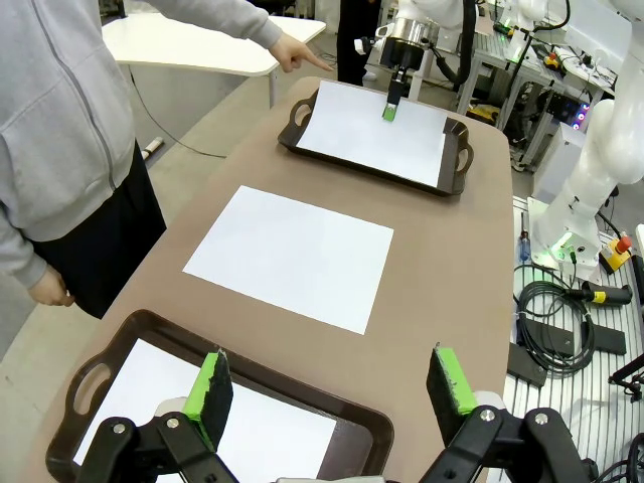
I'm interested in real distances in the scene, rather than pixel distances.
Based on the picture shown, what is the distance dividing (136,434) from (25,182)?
53.4 cm

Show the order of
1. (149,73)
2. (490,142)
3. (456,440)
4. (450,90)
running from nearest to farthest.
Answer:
1. (456,440)
2. (490,142)
3. (149,73)
4. (450,90)

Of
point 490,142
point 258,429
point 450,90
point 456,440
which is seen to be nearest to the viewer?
point 456,440

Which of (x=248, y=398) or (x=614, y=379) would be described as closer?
(x=248, y=398)

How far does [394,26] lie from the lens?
2.201 ft

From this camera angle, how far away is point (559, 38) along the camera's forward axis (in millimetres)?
1775

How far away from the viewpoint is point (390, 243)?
0.61 meters

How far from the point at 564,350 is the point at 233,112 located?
7.637 ft

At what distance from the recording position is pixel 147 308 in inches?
19.78

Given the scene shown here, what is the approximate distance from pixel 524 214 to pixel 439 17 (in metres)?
0.57

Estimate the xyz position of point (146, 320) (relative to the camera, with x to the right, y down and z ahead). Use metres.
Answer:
(-0.245, 0.106, 0.470)

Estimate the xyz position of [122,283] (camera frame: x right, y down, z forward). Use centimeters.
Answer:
(-44.6, 8.4, 73.9)

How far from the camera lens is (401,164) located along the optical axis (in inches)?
28.85

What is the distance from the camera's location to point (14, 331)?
128.3 cm

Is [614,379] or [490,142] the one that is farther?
[490,142]

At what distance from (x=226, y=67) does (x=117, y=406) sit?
0.99m

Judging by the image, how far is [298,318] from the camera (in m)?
0.51

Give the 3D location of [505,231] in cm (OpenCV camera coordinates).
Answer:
(36.6, -2.8, 65.0)

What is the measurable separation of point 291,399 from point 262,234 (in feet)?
0.91

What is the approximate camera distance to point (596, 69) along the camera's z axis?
61.08 inches

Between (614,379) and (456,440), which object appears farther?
(614,379)

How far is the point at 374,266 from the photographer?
0.58 m

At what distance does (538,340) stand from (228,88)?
8.552 feet
